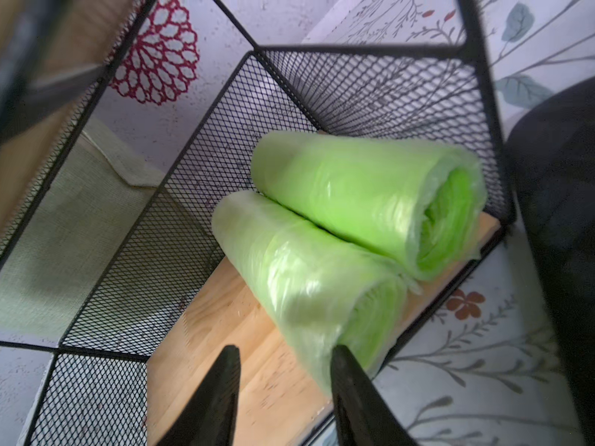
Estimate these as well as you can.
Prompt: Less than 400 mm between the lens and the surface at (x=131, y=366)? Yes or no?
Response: yes

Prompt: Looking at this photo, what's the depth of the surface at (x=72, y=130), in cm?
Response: 14.6

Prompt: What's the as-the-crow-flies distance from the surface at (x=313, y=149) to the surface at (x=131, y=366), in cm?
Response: 28.0

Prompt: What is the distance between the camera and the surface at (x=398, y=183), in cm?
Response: 9.4

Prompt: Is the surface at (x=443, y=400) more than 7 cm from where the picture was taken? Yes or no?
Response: yes

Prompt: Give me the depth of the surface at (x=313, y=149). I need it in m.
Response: 0.137

